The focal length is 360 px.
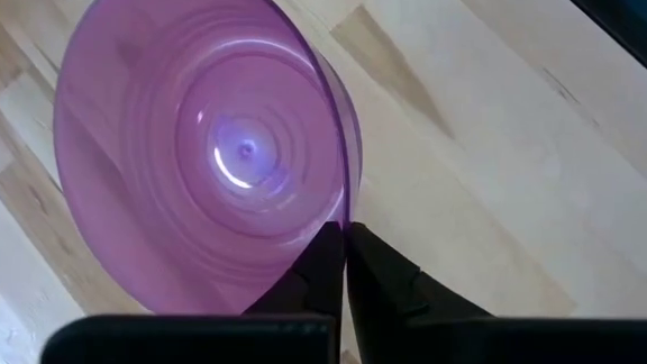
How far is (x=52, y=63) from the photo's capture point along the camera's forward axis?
0.912 ft

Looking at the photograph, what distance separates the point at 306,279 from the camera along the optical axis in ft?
0.23

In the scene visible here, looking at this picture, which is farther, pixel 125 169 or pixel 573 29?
pixel 573 29

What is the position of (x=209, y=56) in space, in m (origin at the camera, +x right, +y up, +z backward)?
(-0.047, 0.052, -0.148)

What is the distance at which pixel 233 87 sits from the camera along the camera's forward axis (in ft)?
0.49

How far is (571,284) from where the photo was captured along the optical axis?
0.24 metres

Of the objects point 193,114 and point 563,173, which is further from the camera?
point 563,173

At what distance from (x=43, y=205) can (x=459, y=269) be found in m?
0.31

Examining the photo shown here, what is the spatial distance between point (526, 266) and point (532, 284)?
12 millimetres

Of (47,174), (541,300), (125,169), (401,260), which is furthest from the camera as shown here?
(47,174)

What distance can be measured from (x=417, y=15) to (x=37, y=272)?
33.9 cm

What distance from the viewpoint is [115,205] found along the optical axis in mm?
147

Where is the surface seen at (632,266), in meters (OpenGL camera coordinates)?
(0.198, -0.054, -0.237)

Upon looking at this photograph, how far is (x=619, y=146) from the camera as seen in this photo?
24.3 centimetres

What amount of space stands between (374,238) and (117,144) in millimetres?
115

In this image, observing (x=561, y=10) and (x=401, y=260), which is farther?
(x=561, y=10)

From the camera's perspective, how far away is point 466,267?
0.24 meters

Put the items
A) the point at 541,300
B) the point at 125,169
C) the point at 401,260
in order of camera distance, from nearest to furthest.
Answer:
the point at 401,260 → the point at 125,169 → the point at 541,300

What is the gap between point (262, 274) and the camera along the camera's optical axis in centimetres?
14.9

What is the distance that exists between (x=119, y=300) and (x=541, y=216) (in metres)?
0.30

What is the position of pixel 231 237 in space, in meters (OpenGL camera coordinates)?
(-0.039, -0.024, -0.154)

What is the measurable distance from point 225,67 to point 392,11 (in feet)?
0.53

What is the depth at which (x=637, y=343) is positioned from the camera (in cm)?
3.6
